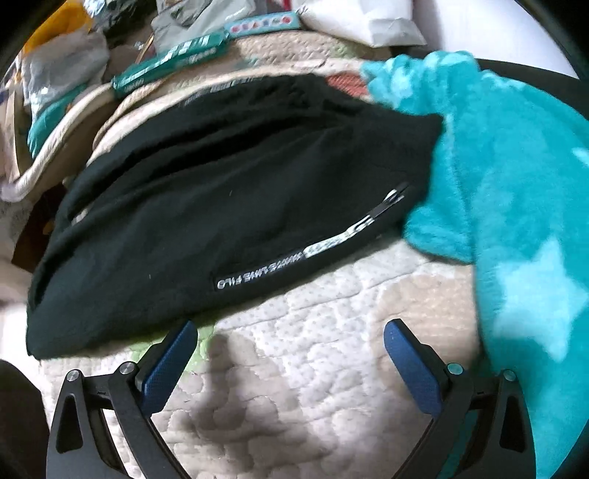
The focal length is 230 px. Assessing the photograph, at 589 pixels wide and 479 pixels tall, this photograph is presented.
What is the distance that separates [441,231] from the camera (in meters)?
0.12

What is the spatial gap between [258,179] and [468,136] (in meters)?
0.17

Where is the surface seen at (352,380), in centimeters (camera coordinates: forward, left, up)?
(10.4, -3.3, -6.7)

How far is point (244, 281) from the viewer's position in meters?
0.13

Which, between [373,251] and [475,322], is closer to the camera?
[475,322]

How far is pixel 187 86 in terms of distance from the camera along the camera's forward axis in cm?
38.3

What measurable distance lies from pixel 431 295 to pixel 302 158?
14.6 cm

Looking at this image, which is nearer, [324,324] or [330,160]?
[324,324]

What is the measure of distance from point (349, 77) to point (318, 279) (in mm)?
350

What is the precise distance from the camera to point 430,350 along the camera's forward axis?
0.243 feet

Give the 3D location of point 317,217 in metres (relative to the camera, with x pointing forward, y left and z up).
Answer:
(0.152, -0.018, 0.025)

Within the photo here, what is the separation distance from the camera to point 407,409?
89mm

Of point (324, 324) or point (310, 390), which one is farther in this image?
point (324, 324)

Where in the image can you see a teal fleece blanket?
(508, 184)

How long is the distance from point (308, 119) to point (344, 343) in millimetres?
214

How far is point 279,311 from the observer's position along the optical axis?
0.13m

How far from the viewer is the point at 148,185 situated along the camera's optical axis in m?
0.17

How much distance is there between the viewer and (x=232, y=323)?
0.412 ft
